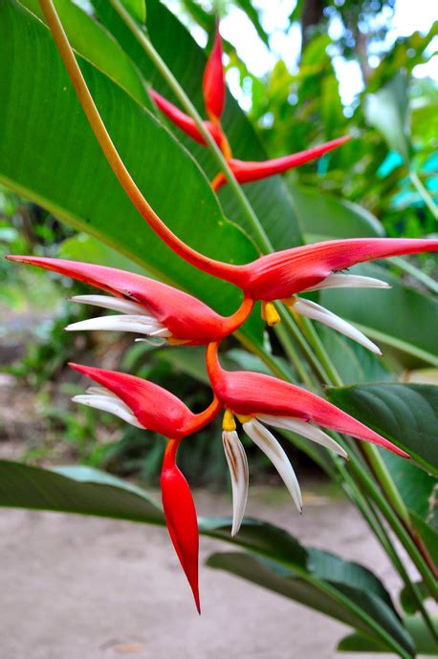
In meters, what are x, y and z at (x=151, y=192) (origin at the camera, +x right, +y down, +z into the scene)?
(-0.04, -0.08, 0.41)

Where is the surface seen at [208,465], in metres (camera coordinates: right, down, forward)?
(-0.03, 0.46, 2.20)

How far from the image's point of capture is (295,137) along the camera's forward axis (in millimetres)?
1771

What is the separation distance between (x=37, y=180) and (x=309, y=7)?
2.65 meters

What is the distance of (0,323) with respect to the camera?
4203 millimetres

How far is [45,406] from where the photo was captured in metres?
2.91

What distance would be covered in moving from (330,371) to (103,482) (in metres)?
0.21

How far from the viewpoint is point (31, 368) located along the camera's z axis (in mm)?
3201

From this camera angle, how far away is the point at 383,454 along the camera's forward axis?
0.59m

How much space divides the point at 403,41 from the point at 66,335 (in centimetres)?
190

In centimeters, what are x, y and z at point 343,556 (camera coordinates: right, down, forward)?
(31, 56, 163)

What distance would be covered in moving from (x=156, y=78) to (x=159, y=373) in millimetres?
1774

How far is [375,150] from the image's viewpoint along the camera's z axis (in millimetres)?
1661

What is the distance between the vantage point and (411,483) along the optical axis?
590 millimetres

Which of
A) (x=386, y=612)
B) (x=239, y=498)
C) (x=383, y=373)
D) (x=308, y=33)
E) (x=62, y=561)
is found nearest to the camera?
(x=239, y=498)

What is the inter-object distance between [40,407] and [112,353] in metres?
0.53

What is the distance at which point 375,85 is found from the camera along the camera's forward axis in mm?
1700

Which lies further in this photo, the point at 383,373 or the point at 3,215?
the point at 3,215

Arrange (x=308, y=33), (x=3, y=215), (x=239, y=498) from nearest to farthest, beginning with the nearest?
(x=239, y=498)
(x=308, y=33)
(x=3, y=215)

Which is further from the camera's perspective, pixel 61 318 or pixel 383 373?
pixel 61 318

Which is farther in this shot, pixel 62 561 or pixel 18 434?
pixel 18 434

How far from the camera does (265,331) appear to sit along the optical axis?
0.45 m

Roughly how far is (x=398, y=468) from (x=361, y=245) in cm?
43
